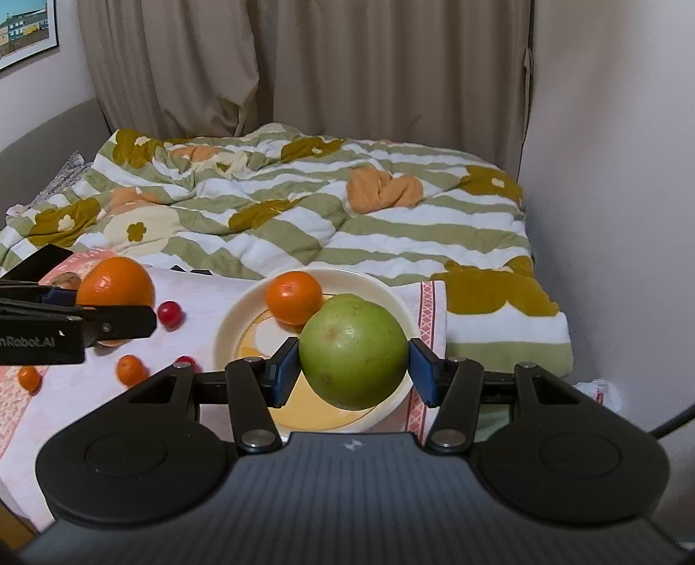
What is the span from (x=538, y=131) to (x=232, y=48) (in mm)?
1227

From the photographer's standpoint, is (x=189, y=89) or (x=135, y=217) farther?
(x=189, y=89)

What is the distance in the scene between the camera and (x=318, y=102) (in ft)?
4.32

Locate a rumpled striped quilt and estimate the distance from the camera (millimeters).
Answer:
(303, 208), 780 millimeters

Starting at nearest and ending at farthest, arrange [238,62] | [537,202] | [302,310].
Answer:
[302,310], [537,202], [238,62]

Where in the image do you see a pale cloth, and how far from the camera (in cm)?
(203,299), 37.5 cm

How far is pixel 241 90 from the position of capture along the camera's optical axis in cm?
114.0

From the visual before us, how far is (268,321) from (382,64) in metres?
1.19

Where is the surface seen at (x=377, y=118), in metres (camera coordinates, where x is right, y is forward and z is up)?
(0.111, 1.296, 0.642)

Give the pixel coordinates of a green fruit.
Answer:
(353,354)

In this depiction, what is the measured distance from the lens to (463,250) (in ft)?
2.32

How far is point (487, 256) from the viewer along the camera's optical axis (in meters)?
0.69

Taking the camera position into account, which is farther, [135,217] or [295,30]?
[295,30]

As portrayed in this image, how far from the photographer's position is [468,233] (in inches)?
29.28

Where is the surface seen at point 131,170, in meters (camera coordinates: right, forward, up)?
(-0.831, 0.980, 0.368)

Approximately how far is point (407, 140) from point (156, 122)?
1.26 m

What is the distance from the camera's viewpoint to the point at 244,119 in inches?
49.76

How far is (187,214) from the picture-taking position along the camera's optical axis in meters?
0.82

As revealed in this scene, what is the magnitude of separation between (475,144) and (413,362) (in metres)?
1.41

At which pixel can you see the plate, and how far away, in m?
(235, 317), 0.321 m

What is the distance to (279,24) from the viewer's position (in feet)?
3.33
